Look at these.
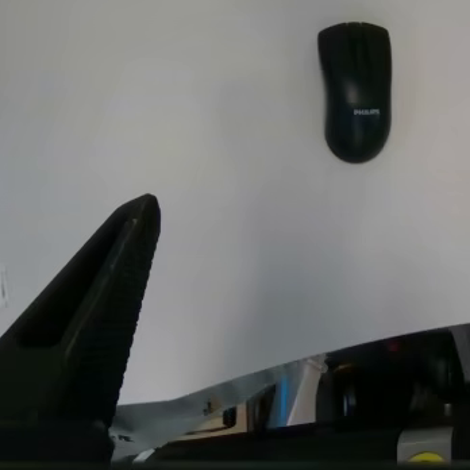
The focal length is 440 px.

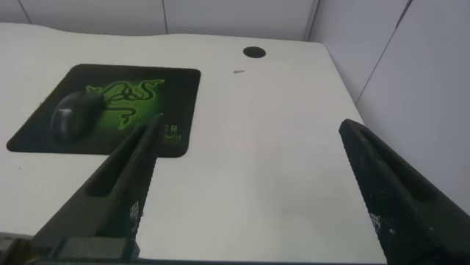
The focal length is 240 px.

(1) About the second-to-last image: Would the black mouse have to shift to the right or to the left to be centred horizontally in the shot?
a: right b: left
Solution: b
